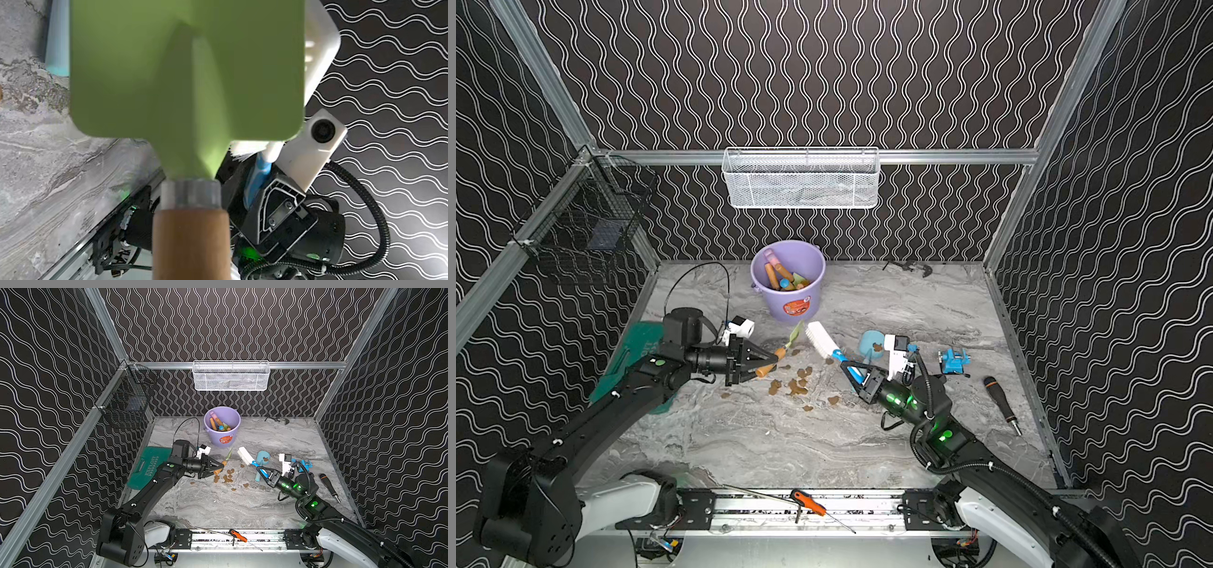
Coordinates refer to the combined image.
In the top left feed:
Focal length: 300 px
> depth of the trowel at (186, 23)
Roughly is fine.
It's about 10 cm away.
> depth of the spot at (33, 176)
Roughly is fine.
It's about 29 cm away.
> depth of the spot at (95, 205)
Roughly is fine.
It's about 43 cm away.
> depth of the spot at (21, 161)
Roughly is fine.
It's about 28 cm away.
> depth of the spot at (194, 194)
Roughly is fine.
It's about 9 cm away.
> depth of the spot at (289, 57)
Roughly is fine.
It's about 10 cm away.
